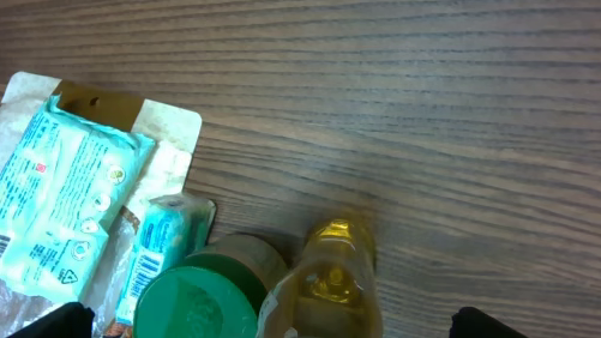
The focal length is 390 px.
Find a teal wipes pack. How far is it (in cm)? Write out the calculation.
Pixel: (36, 242)
Edges: (14, 289), (93, 122)
Apparent size = √((93 - 14)² + (289 - 122)²) = 185 px
Physical size ≈ 12.0 cm
Depth = focal length · physical size / apparent size = 390 · 12.0 / 185 = 25.3 cm
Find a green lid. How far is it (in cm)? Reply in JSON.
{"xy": [193, 317], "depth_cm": 18.3}
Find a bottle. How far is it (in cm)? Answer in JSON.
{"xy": [319, 333], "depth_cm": 11.1}
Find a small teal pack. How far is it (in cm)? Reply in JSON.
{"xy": [172, 236], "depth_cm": 21.8}
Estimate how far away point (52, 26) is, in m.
0.284
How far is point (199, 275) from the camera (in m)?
0.181
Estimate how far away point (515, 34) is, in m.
0.223
